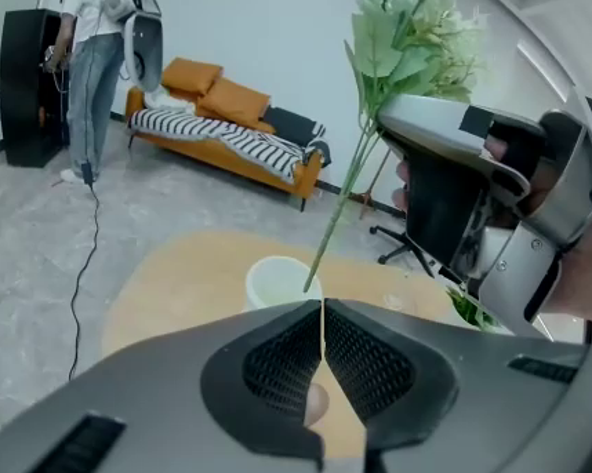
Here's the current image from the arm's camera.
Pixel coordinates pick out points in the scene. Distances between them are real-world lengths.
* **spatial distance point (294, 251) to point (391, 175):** 1.83m.
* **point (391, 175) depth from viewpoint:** 1.99m.
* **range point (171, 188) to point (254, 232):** 0.70m.
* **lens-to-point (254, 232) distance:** 1.34m.
